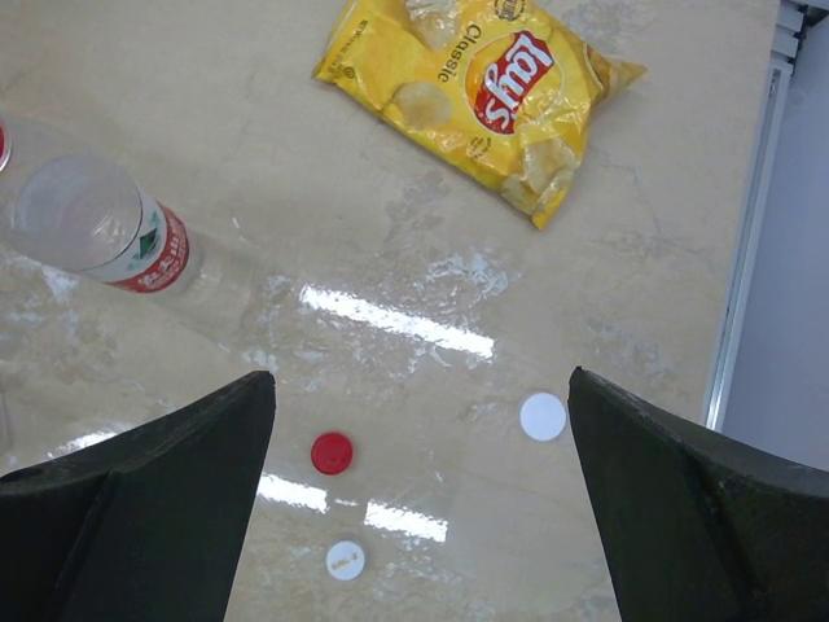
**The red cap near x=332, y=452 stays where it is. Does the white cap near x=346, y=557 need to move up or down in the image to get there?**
up

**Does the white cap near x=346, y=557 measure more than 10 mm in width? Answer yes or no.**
yes

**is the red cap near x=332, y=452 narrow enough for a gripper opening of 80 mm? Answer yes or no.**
yes

